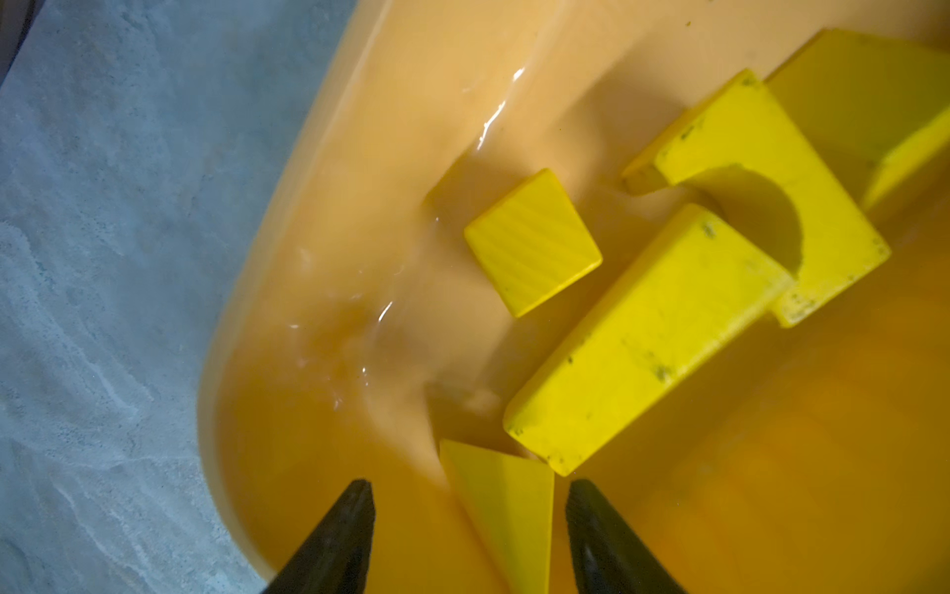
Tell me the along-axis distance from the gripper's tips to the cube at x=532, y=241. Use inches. 1.2 inches forward.
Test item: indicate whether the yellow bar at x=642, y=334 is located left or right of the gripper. Looks like right.
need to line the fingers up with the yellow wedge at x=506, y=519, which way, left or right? It's right for the yellow wedge at x=506, y=519.
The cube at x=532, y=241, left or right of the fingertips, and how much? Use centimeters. Estimate: 1.8 centimeters right.
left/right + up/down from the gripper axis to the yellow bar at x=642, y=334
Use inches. The gripper should go 2.1 inches right and 1.3 inches up.
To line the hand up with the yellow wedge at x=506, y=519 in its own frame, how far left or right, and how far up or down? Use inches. Move 0.5 inches right and 1.0 inches down.
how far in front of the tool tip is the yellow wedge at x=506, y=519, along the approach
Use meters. 0.008 meters forward.
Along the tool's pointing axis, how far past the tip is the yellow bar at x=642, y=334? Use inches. Approx. 0.9 inches.
